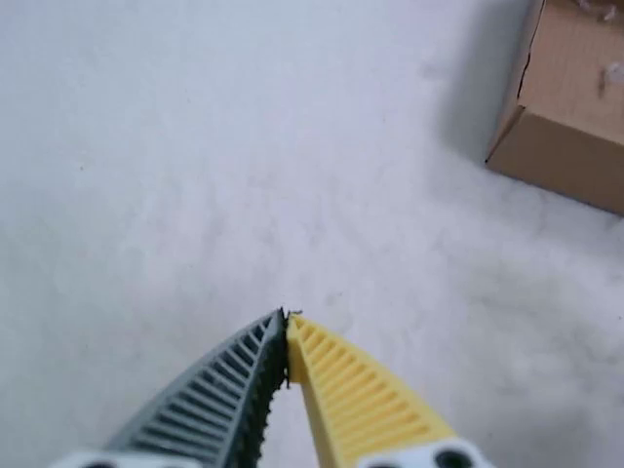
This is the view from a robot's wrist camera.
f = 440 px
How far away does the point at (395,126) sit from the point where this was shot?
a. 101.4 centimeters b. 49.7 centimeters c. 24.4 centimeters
c
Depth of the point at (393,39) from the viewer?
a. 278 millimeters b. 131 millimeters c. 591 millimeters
a
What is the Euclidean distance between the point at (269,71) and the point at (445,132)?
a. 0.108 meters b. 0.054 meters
a
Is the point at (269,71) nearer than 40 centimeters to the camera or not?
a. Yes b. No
a
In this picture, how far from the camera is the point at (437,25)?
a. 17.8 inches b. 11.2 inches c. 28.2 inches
b
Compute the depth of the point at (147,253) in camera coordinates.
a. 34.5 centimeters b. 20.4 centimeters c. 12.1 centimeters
b
